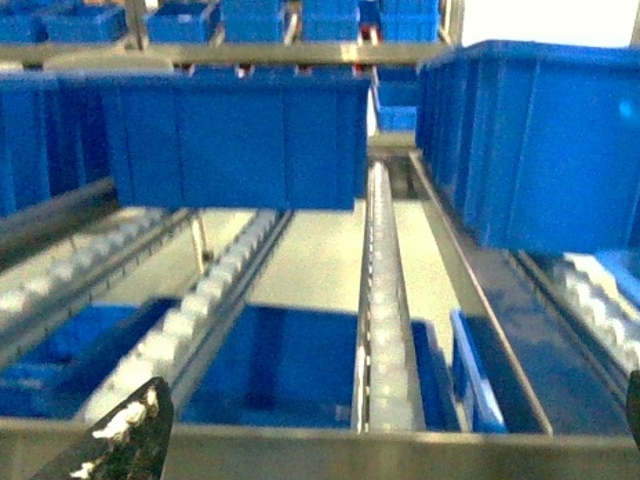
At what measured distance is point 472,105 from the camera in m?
0.51

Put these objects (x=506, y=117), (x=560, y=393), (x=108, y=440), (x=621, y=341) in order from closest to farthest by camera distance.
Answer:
1. (x=108, y=440)
2. (x=560, y=393)
3. (x=621, y=341)
4. (x=506, y=117)

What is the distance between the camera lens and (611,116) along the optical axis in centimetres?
42.6

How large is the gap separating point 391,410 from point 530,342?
0.10 metres

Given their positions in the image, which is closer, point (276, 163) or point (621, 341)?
point (621, 341)

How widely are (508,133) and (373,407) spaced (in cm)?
26.3

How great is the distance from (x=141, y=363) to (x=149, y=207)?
1.415 ft

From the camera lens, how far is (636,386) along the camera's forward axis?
9.5 centimetres

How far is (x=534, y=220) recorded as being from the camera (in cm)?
46.2

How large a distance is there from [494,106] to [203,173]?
1.330 ft

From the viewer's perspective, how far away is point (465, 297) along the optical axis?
42.6 cm

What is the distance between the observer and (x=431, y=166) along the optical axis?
2.656 ft

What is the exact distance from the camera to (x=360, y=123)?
690mm

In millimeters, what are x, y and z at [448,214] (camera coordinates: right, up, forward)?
(139, 27, 590)

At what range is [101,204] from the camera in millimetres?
739

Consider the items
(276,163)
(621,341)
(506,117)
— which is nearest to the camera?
(621,341)

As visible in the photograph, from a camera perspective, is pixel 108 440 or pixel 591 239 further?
pixel 591 239

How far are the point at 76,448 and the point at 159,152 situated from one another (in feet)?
2.24

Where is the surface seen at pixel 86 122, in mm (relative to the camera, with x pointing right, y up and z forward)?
(-301, 152, 746)

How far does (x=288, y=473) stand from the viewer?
9.13 inches

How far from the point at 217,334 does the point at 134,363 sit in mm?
93

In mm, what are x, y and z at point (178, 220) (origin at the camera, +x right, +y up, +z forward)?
(-183, 25, 741)
